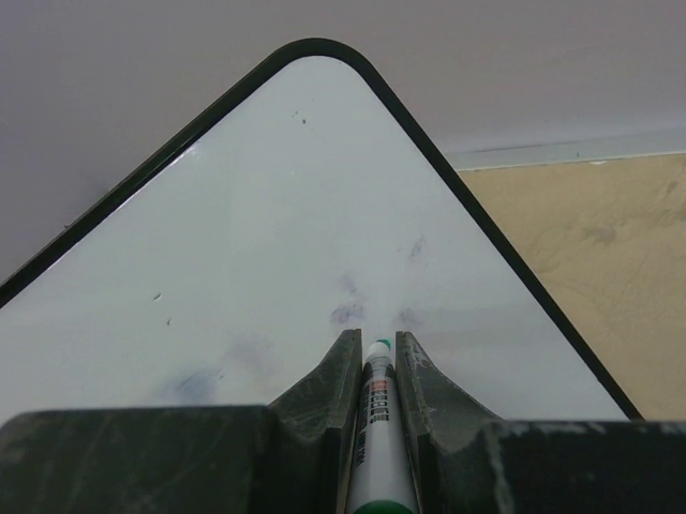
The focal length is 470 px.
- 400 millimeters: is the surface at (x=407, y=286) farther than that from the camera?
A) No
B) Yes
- A
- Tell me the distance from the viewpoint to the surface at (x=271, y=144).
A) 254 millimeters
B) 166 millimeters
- B
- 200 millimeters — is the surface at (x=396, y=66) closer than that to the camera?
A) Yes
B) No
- B
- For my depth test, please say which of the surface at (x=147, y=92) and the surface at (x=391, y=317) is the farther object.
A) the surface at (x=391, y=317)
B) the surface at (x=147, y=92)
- B
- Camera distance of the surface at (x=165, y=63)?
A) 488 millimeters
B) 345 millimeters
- A
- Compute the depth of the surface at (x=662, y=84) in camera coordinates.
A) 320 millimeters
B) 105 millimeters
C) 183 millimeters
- A
